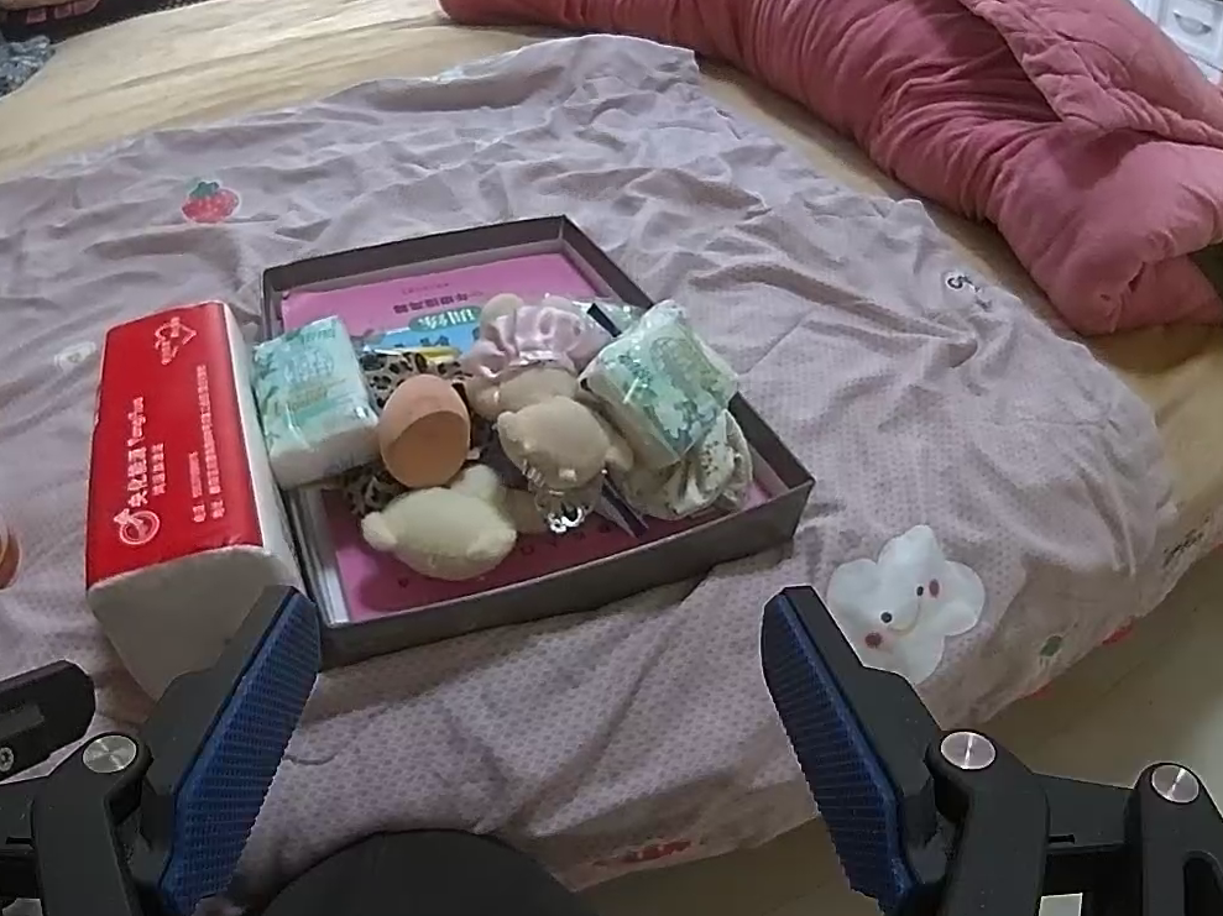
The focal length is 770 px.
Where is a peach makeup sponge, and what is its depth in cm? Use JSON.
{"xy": [424, 440], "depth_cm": 31.9}
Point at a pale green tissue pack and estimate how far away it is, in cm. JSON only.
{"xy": [311, 401], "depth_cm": 33.1}
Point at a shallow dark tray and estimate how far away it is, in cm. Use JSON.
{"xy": [775, 471], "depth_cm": 36.6}
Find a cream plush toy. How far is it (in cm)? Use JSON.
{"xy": [442, 524], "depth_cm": 30.5}
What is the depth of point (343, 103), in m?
0.818
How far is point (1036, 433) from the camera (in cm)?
39.7
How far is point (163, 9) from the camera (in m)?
1.700
